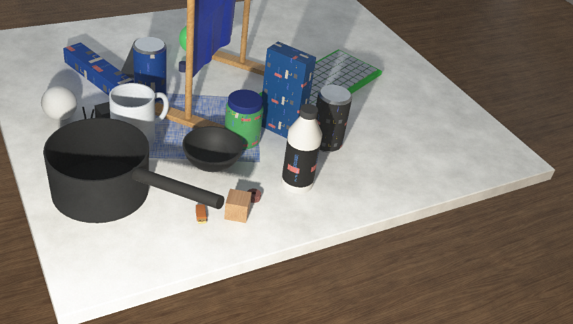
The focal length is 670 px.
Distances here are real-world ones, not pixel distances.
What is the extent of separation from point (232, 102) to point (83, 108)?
32.2 centimetres

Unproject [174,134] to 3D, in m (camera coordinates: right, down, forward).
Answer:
(-0.221, -0.054, 1.313)

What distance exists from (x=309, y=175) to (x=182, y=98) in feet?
1.23

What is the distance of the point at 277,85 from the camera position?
1287mm

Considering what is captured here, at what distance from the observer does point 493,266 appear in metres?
2.19

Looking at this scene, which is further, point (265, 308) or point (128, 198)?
point (265, 308)

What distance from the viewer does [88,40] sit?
1552mm

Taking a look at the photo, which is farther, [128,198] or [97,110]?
[97,110]

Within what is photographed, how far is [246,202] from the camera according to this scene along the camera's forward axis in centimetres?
113.0

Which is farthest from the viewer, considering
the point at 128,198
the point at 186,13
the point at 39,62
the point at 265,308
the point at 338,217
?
the point at 265,308

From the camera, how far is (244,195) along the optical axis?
1.14 m

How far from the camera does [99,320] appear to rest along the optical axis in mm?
1851

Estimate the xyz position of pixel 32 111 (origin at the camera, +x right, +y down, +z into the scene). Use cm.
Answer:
(-50.4, -10.1, 132.0)

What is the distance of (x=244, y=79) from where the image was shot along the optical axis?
1498 millimetres

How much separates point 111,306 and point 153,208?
0.682 ft

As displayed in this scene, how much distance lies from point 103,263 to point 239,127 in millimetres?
371

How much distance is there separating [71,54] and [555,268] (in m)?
1.67

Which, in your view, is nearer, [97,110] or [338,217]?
[338,217]

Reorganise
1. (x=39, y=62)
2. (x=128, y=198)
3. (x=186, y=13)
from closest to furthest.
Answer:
(x=128, y=198) → (x=39, y=62) → (x=186, y=13)

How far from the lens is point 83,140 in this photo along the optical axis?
1.19 meters

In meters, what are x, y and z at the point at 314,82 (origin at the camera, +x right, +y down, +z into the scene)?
(0.063, -0.179, 1.491)

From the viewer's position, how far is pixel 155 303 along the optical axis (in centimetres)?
191.7

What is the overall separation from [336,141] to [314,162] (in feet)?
0.45
